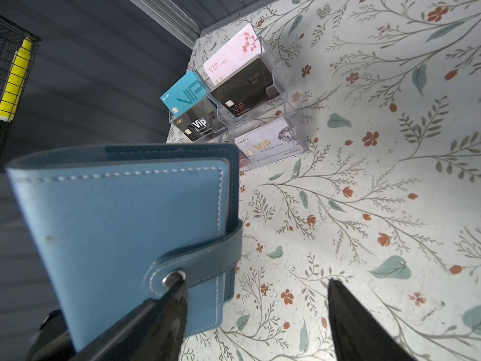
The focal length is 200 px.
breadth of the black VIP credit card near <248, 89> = 5 centimetres.
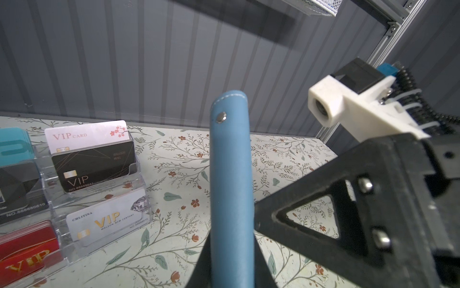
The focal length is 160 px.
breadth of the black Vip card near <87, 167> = 5 centimetres.
